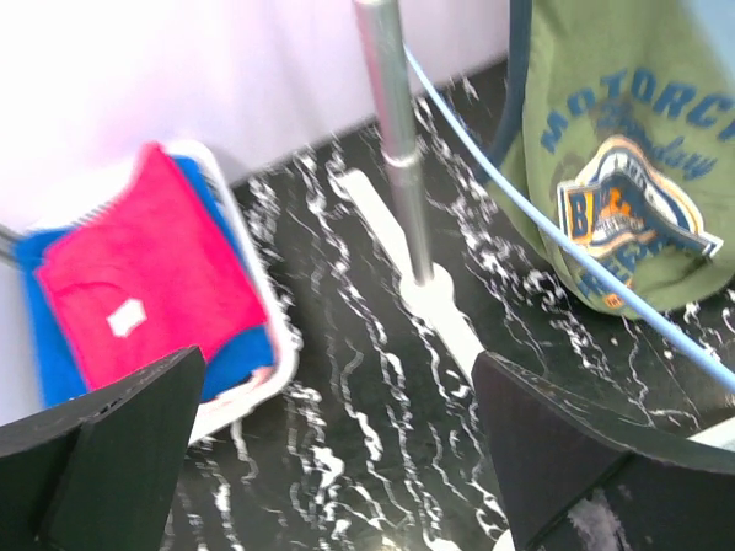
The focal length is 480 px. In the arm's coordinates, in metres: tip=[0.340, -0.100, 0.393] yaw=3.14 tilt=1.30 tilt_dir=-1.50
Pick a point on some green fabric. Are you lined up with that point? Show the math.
Green fabric: at (624, 80)
Where the gripper would land, going straight down: (431, 468)
Error right in the picture ≈ 0.178 m
Error up in the picture ≈ 0.253 m
Picture right, in the arm's axes = (cos(yaw), sin(yaw)) = (cos(3.14), sin(3.14)) = (-1.000, 0.002)
Picture up, in the arm's axes = (-sin(yaw), cos(yaw)) = (-0.002, -1.000)
Move = error right · picture right + error up · picture up = 0.178 · (-1.000, 0.002) + 0.253 · (-0.002, -1.000) = (-0.179, -0.253) m
Target = tip + move = (0.340, -0.100) + (-0.179, -0.253) = (0.161, -0.353) m
Length of the move = √((-0.179)² + (-0.253)²) = 0.310 m
Lined up (within 0.02 m)? 0.310 ≥ 0.02, so no
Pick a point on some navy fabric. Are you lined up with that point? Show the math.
Navy fabric: at (247, 353)
Where the gripper would land, going straight down: (431, 468)
Error right in the picture ≈ -0.158 m
Error up in the picture ≈ 0.097 m
Picture right, in the arm's axes = (cos(yaw), sin(yaw)) = (cos(3.14), sin(3.14)) = (-1.000, 0.002)
Picture up, in the arm's axes = (-sin(yaw), cos(yaw)) = (-0.002, -1.000)
Move = error right · picture right + error up · picture up = -0.158 · (-1.000, 0.002) + 0.097 · (-0.002, -1.000) = (0.158, -0.097) m
Target = tip + move = (0.340, -0.100) + (0.158, -0.097) = (0.498, -0.197) m
Length of the move = √(0.158² + (-0.097)²) = 0.185 m
Lined up (within 0.02 m)? 0.185 ≥ 0.02, so no
